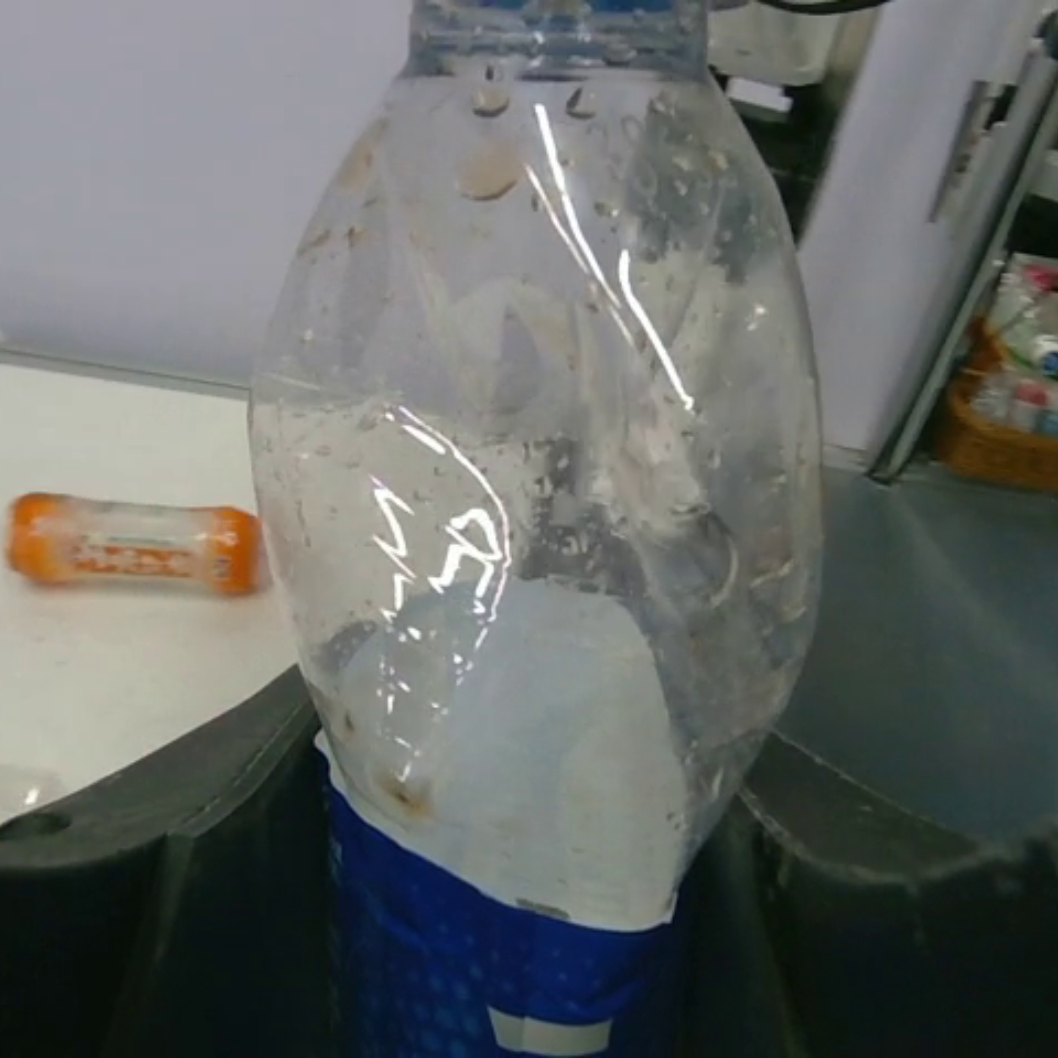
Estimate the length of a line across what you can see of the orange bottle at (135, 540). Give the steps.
True size ~ 5.4 cm
Endpoints: (134, 577), (138, 504)
Size in the image = sqrt((138 - 134)**2 + (577 - 504)**2) = 73 px
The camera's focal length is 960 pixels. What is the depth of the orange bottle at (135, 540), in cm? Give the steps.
Distance from the camera = focal length * true size / size in the image = 960 * 5.4 / 73 = 71.0 cm
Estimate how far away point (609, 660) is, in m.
0.08
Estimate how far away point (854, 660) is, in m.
0.76
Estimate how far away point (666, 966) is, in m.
0.09
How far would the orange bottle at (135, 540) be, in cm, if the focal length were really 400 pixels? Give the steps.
Distance from the camera = focal length * true size / size in the image = 400 * 5.4 / 73 = 29.6 cm
